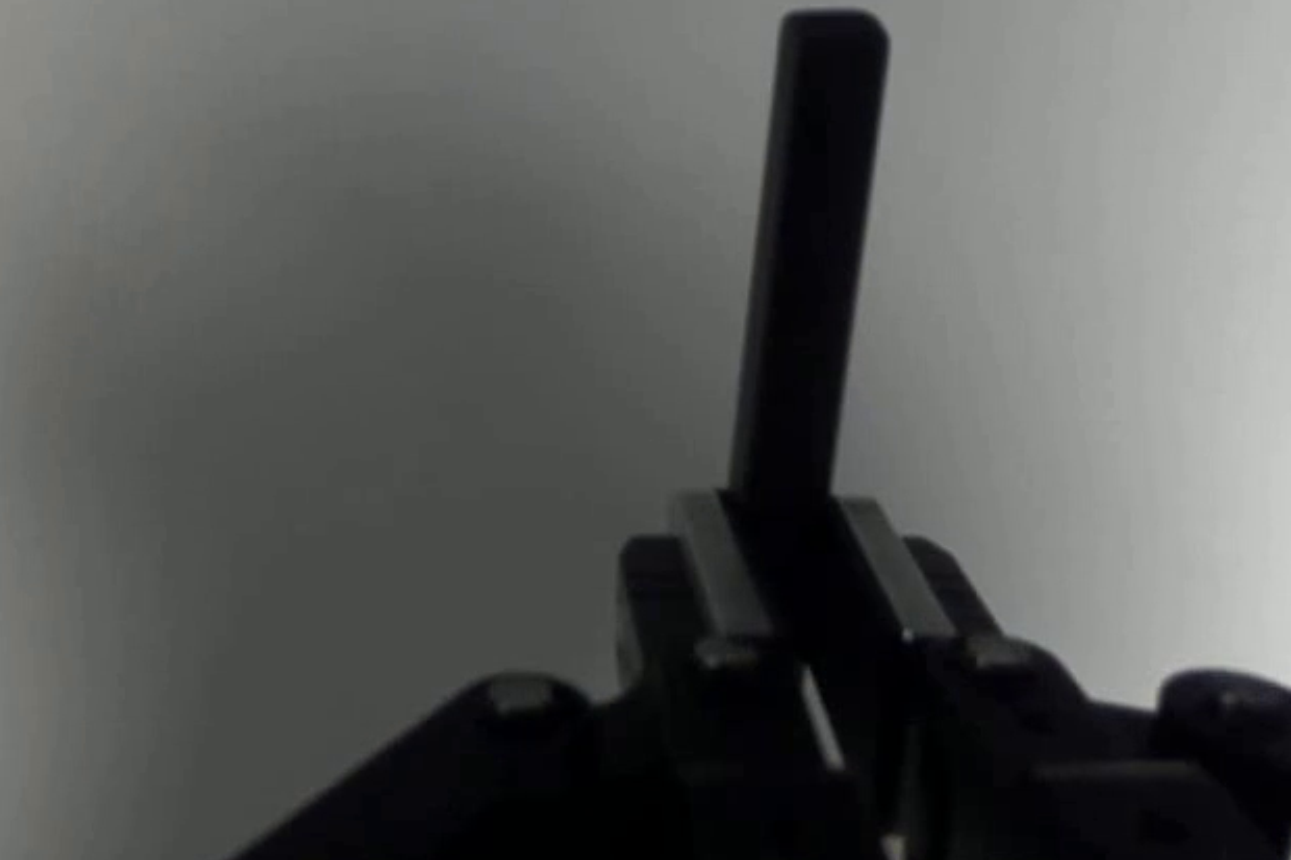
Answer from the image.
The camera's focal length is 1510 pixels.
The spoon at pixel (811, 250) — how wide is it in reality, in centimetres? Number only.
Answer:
1
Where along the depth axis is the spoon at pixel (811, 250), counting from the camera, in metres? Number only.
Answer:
0.16
